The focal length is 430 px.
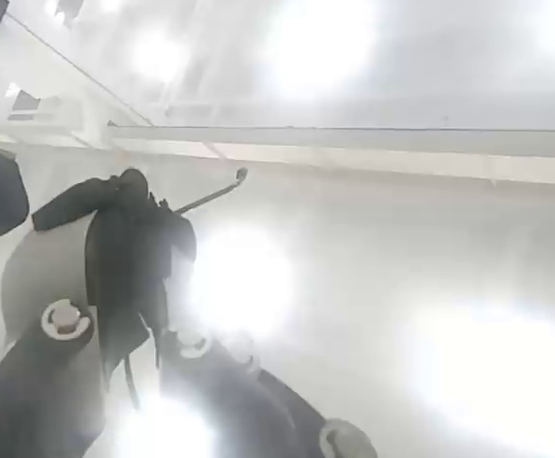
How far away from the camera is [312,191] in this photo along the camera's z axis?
383.5 centimetres

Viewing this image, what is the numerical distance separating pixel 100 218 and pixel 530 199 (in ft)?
10.95

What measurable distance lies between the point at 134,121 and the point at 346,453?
564.4 centimetres

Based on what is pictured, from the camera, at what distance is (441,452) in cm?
285.0

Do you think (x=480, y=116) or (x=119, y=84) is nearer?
(x=480, y=116)

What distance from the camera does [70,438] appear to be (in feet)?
0.26

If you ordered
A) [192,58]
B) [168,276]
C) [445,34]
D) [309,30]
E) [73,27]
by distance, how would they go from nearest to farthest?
[168,276]
[445,34]
[309,30]
[192,58]
[73,27]

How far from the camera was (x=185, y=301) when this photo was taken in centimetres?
10.2

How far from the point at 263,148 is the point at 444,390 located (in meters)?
2.16

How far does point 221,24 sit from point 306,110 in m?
1.69

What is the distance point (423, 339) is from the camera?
3099 millimetres

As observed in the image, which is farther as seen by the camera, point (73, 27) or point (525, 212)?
point (73, 27)

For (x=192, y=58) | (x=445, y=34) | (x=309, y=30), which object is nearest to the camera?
(x=445, y=34)

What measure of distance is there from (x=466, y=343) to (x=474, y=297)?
0.27m

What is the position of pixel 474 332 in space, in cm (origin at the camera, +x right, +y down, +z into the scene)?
(103.3, 59.6, 300.5)

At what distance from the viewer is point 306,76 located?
404.1 cm

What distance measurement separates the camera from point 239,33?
4577 millimetres

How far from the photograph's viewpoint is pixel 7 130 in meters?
5.36

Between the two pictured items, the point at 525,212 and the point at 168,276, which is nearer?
the point at 168,276

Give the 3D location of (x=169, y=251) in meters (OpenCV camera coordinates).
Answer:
(-0.030, 0.006, 0.115)

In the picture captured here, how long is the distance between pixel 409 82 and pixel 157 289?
146.54 inches

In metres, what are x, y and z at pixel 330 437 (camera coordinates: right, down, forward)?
(0.007, 0.036, 0.081)

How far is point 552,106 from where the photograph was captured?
3.08m
